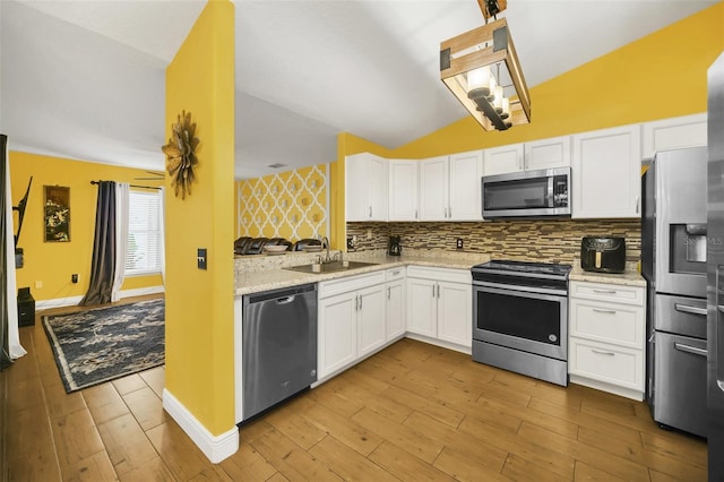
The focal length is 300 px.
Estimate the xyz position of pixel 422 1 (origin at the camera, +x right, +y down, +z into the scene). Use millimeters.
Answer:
(389, -1539, 1920)

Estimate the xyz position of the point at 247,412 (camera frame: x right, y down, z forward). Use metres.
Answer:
(-0.72, 1.07, 1.87)

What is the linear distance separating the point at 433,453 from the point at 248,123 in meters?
3.40

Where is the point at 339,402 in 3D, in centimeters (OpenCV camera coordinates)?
(-16, 118, 219)

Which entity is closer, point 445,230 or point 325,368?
point 325,368

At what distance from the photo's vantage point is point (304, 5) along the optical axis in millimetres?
1792

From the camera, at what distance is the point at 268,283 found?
75.4 inches

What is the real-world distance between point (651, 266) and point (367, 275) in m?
2.05

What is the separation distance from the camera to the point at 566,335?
2.38 m

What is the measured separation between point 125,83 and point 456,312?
3.46 meters

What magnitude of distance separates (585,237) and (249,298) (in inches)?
111

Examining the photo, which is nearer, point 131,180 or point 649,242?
point 649,242

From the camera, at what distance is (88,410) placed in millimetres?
2072

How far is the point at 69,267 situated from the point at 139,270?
96 cm

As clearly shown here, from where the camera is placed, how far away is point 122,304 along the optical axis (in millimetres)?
4707

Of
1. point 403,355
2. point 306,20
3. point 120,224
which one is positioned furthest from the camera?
point 120,224

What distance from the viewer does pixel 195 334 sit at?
1.78 meters

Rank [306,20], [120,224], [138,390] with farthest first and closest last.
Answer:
[120,224] > [138,390] > [306,20]

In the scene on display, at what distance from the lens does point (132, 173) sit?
17.4 ft

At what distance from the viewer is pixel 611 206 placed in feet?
7.95

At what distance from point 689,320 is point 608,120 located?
1.85 metres

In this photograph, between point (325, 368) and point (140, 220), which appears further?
point (140, 220)

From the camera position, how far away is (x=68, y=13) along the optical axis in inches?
64.5
